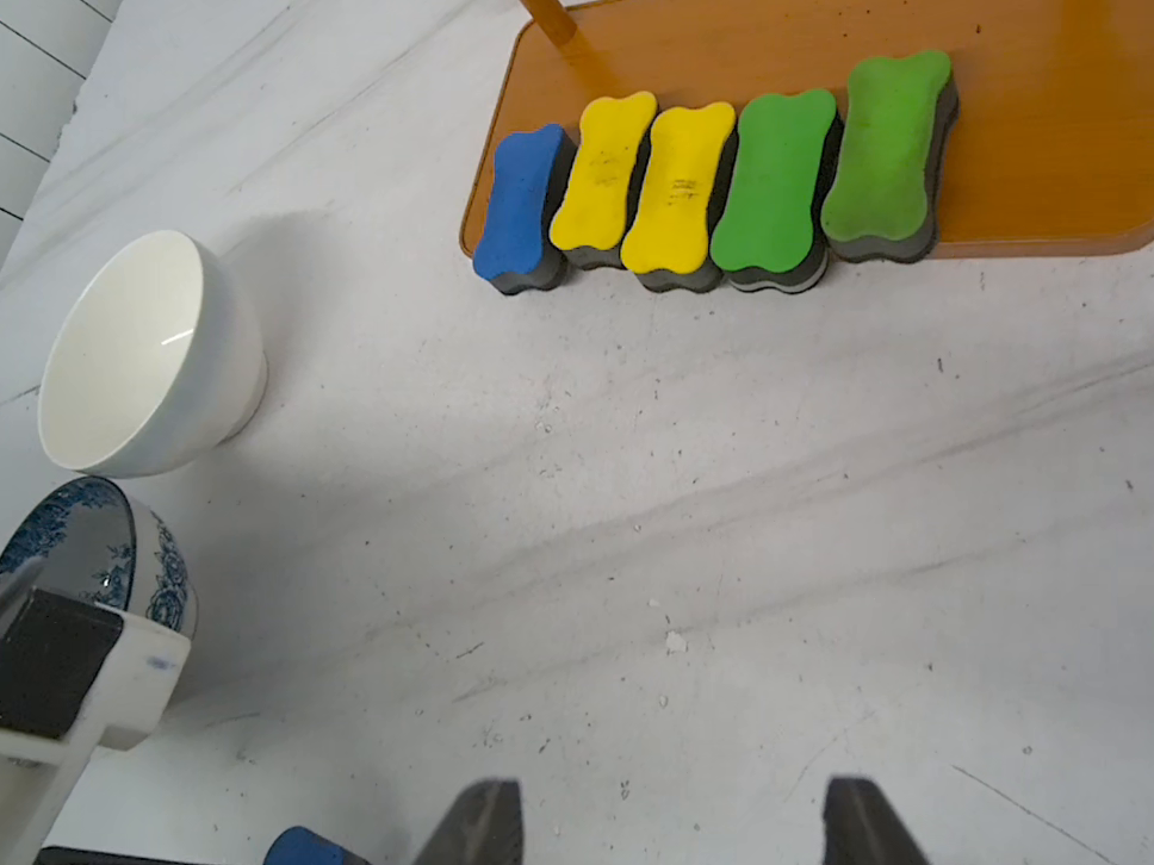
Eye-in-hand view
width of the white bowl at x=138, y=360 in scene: 11.8cm.
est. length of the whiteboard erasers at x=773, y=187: 7.3cm.
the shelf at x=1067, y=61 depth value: 28.4cm.
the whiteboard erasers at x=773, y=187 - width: 3.7cm.
